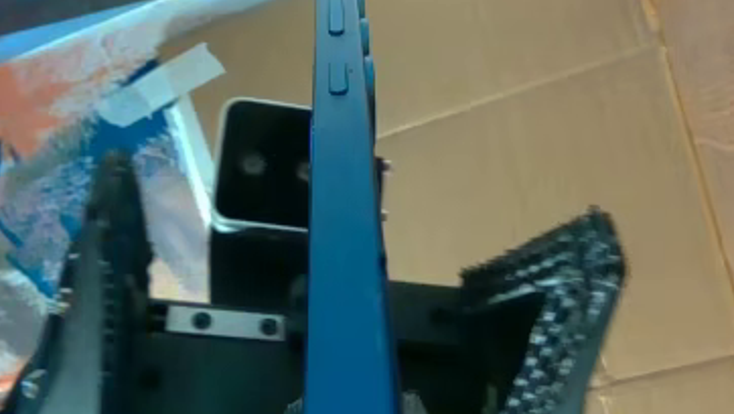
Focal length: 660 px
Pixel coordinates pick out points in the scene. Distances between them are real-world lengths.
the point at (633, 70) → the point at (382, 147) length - 31.1 cm.
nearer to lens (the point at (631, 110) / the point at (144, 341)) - The point at (144, 341).
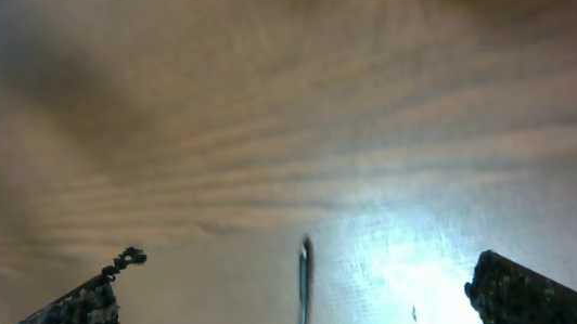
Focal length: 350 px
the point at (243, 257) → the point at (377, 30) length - 17.2 cm.
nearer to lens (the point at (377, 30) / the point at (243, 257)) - The point at (377, 30).
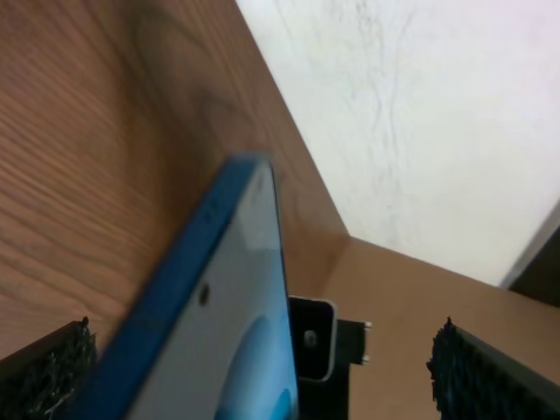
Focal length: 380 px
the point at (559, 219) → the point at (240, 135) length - 50.3 cm.
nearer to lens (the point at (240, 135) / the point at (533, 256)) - The point at (240, 135).
